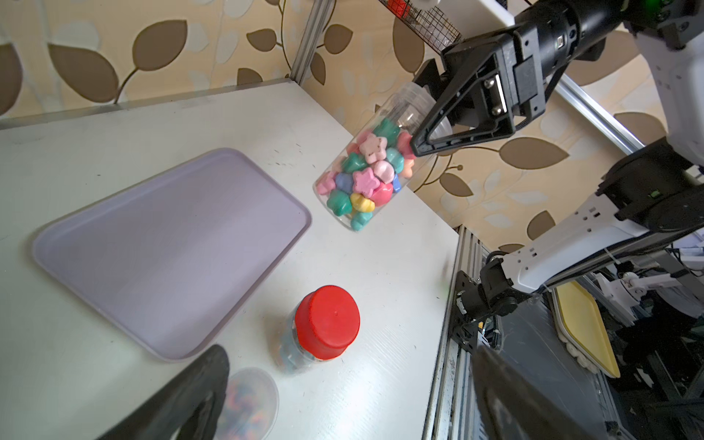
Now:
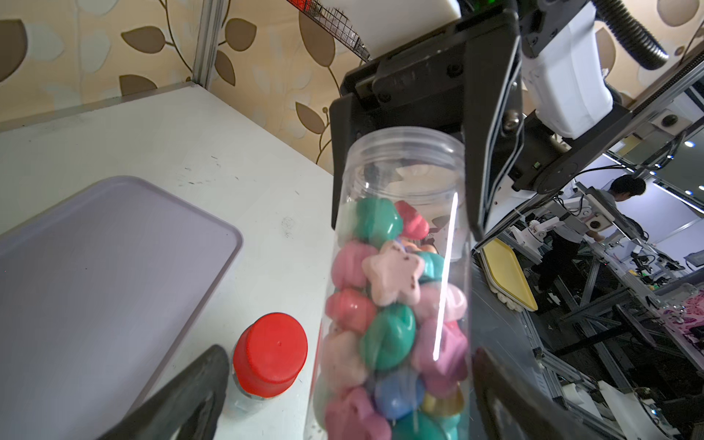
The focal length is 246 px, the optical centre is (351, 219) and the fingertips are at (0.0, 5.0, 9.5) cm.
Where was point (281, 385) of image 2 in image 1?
[333, 350]
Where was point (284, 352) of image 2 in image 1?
[339, 322]
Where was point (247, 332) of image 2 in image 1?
[310, 295]
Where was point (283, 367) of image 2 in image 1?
[337, 335]
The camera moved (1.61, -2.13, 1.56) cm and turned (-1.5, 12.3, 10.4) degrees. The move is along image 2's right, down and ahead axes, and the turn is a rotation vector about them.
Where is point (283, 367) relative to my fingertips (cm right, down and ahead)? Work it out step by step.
Match in image 1: (337, 335)
Lens distortion: small
Corrected for the turn = (337, 335) rotated by (1.5, -12.3, -10.4) degrees = (305, 336)
Disparity in y = 336 - 367 = -31 px
Pixels from centre = 336 - 219 = 117 px
Depth = (focal length × move down - pixels from centre × move ahead) / disparity = (246 × (-2.13) - 117 × 1.56) / (-31) = (-523.98 - 182.52) / (-31) = -706.5 / (-31) = 22.8 cm
Right of the camera ≈ -6.3 cm
Down from the camera ≈ 12.8 cm
Offset = (right, down, depth) - fingertips = (-6.3, 12.8, 22.8) - (0.0, 5.0, 9.5) = (-6.3, 7.8, 13.3) cm
Is that point where the fingertips would close? no
